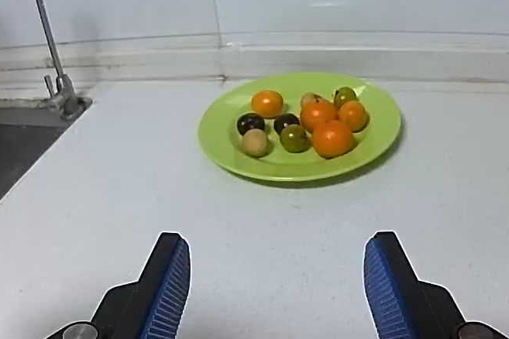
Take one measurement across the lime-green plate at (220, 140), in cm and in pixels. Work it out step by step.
Actual size ≈ 21.7 cm
Edges: (198, 127), (400, 127)
Apparent size = 400 - 198 = 202 px
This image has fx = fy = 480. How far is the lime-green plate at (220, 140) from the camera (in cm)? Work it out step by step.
Distance from the camera = focal length · actual size / apparent size = 480 · 21.7 / 202 = 51.6 cm
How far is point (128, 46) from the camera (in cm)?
68.4
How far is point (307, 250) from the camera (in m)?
0.37
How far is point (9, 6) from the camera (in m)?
0.70
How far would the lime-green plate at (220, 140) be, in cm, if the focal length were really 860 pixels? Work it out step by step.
Distance from the camera = focal length · actual size / apparent size = 860 · 21.7 / 202 = 92.4 cm
